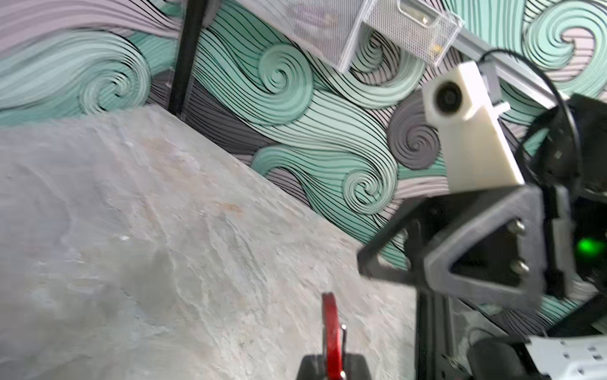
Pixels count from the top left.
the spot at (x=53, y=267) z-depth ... 34.5 cm
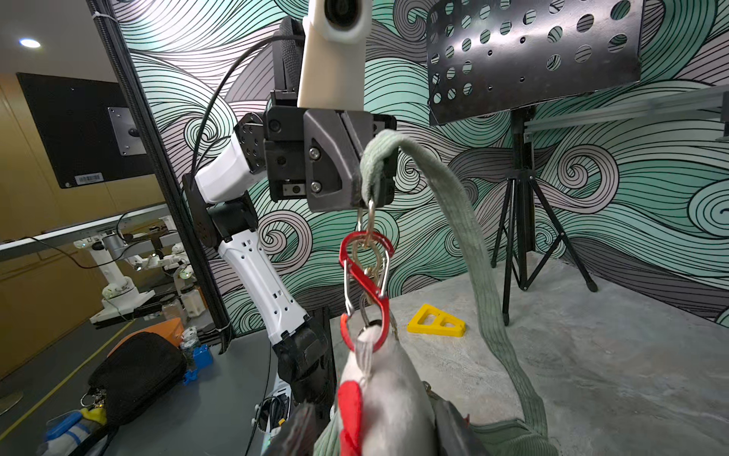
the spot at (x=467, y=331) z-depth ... 55.7 cm
